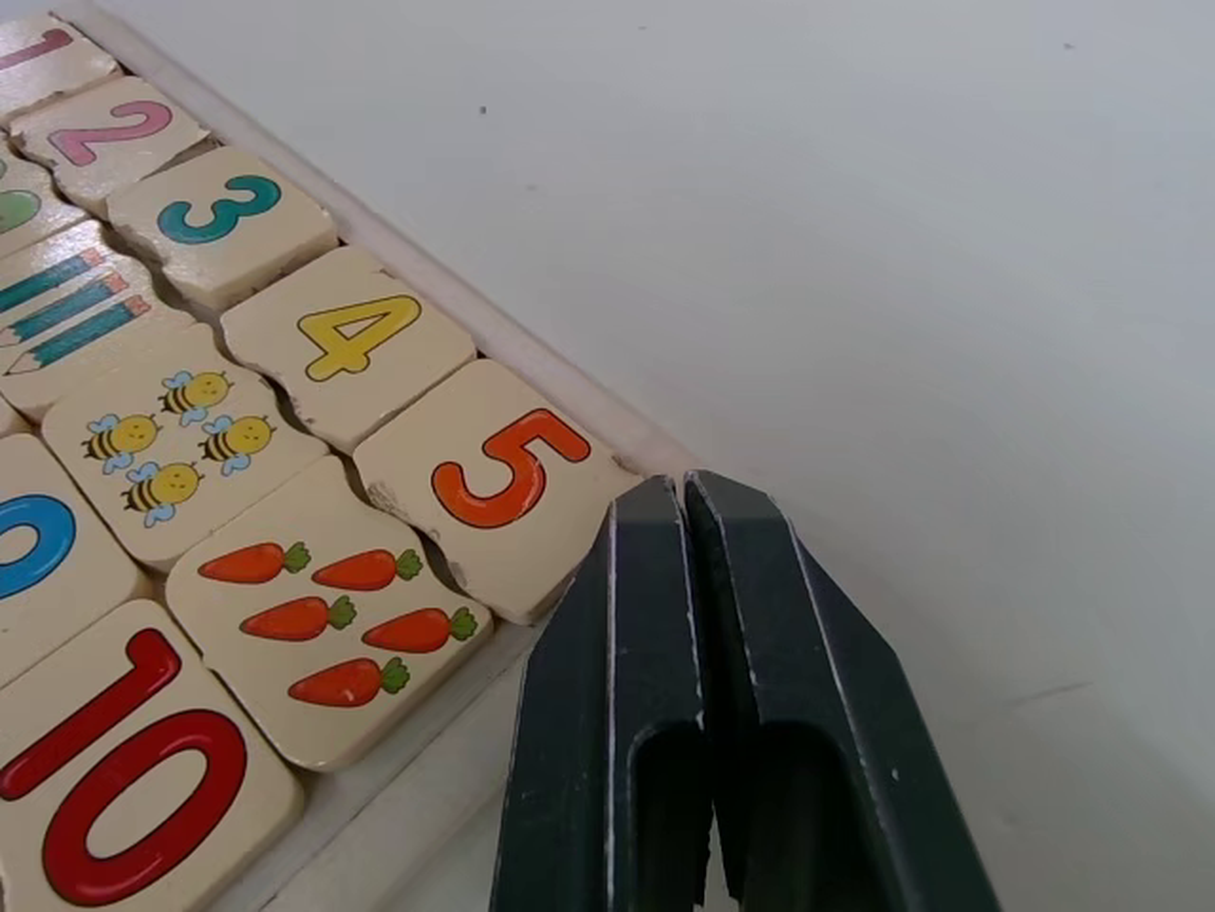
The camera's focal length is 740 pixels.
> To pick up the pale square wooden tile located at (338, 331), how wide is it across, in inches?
1.0 inches.
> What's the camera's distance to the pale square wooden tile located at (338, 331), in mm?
116 millimetres.
